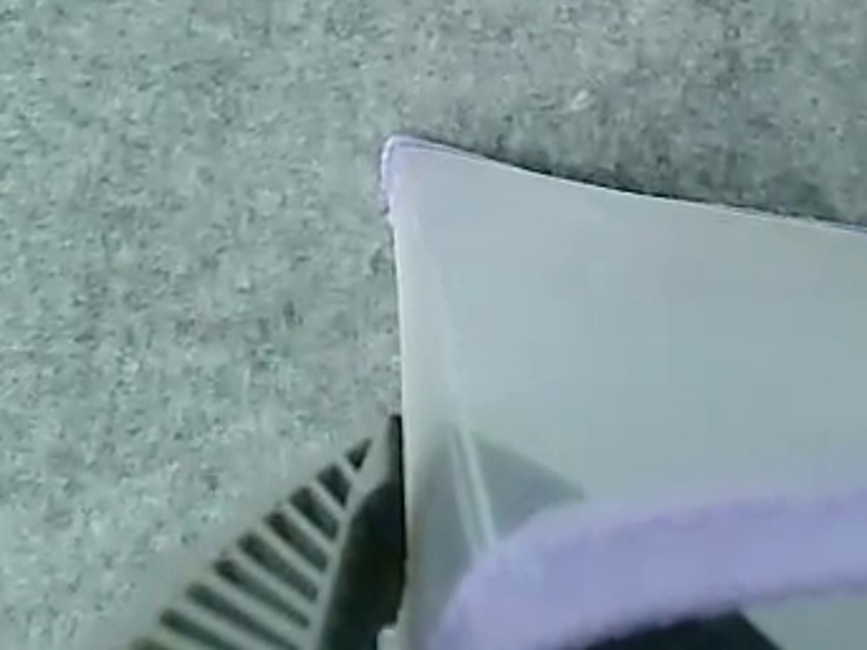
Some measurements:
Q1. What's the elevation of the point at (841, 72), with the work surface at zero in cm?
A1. approximately 0.0 centimeters

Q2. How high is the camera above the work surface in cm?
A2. approximately 27.6 centimeters

